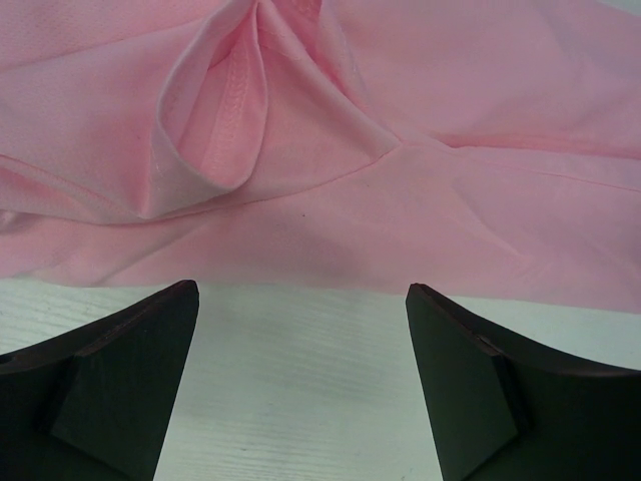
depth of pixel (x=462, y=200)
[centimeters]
21.5 centimetres or so.
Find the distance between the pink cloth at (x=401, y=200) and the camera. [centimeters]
I'd say 20.6 centimetres.
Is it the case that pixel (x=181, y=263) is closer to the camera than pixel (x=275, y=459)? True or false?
true
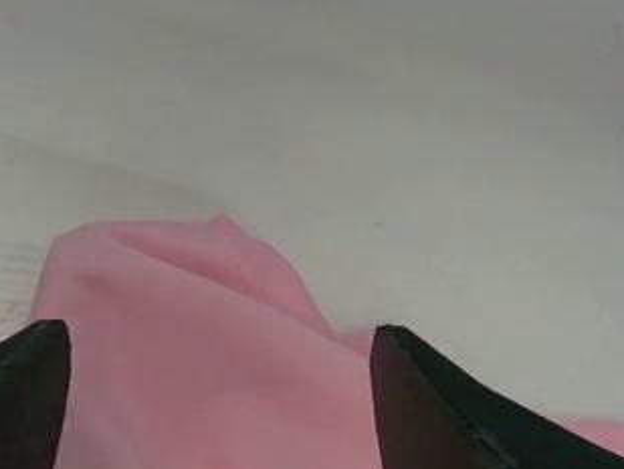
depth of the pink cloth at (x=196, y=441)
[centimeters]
27.2 centimetres or so.
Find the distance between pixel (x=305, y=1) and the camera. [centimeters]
I'd say 35.5 centimetres.
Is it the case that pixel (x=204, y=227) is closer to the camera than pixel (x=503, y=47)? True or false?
true
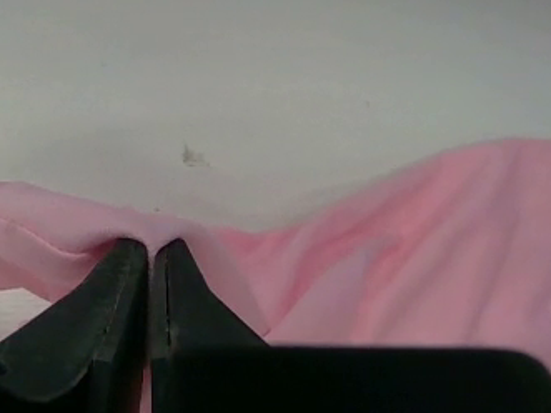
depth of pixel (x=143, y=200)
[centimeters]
40.8 centimetres or so.
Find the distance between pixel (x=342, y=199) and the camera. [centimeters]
I'd say 45.2 centimetres.
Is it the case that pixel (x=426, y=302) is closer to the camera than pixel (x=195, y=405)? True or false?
false
